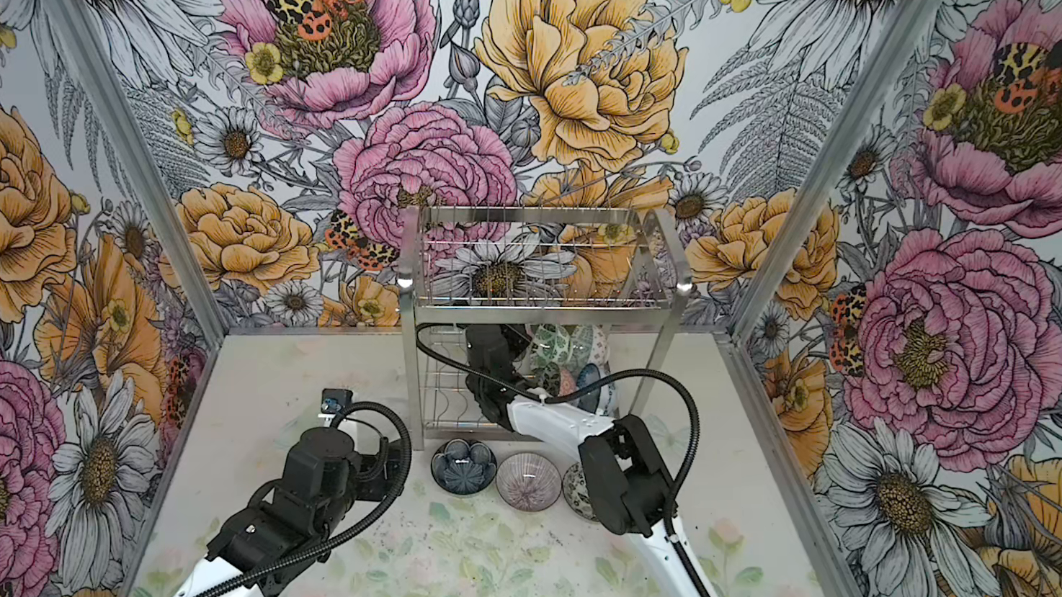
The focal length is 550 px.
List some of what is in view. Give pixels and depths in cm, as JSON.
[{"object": "dark blue-grey bowl", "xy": [461, 466], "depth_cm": 99.4}]
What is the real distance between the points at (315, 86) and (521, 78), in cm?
32.8
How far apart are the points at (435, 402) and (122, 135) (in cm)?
68.9
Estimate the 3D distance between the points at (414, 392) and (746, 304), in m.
0.79
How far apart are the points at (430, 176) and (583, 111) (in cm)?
28.0
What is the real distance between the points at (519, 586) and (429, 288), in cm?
61.0
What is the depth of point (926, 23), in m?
0.78
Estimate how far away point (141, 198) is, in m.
0.96
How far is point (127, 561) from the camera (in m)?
0.93
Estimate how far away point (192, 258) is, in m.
1.09
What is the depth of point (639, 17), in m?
0.81
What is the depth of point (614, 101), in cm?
89.7
